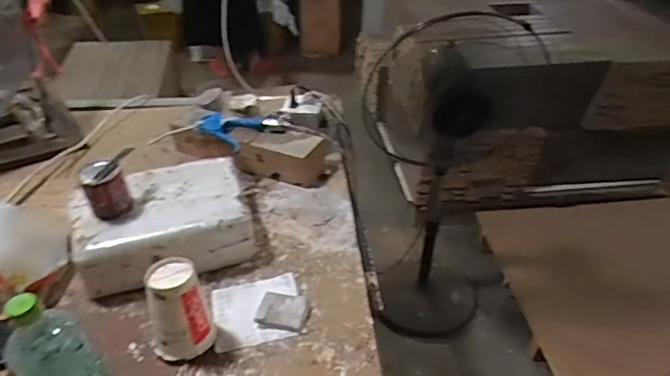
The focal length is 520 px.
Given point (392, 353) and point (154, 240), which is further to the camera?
point (392, 353)

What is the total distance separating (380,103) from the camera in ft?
8.08

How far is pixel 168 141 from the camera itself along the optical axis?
113.6cm

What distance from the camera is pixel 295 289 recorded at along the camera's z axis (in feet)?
2.62

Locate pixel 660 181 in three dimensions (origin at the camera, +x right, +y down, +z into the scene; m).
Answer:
(1.304, -0.025, 2.094)

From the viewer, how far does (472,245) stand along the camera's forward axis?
72.92 inches

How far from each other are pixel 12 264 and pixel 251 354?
1.214ft

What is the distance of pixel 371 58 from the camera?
2.59m

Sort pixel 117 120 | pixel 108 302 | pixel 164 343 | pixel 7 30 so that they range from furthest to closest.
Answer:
1. pixel 117 120
2. pixel 7 30
3. pixel 108 302
4. pixel 164 343

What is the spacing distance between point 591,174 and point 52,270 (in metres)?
1.92

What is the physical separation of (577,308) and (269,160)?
47.18 inches

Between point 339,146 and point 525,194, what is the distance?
3.971ft

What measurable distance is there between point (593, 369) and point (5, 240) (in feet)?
4.99

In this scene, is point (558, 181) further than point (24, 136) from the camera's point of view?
Yes

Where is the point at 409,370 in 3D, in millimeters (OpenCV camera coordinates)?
(224, 550, 1572)

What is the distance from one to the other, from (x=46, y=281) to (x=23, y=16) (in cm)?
58.2

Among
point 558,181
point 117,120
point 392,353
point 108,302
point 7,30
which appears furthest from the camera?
point 558,181

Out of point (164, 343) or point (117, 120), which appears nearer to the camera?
point (164, 343)

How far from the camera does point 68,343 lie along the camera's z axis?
0.60 metres

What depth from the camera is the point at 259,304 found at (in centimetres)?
77.9

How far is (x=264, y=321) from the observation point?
29.72 inches

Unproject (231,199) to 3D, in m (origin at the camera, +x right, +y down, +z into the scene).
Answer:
(-0.168, 0.018, 0.847)

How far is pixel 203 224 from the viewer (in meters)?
0.80
